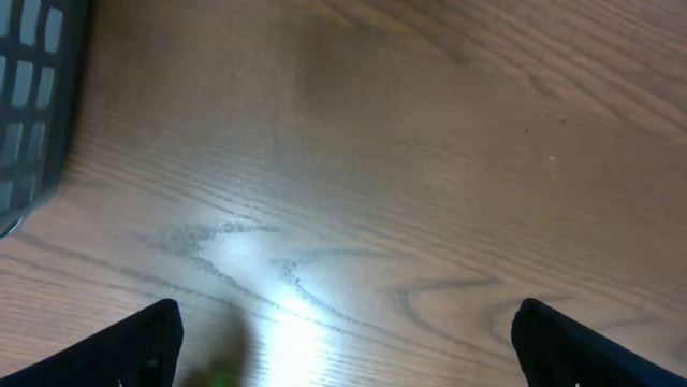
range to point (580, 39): 31 centimetres.
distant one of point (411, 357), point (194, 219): Point (411, 357).
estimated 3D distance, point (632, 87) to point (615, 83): 2 centimetres.
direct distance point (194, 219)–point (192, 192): 2 centimetres.
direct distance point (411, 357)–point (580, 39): 34 centimetres.
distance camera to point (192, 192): 30 centimetres.
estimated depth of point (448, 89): 31 centimetres.
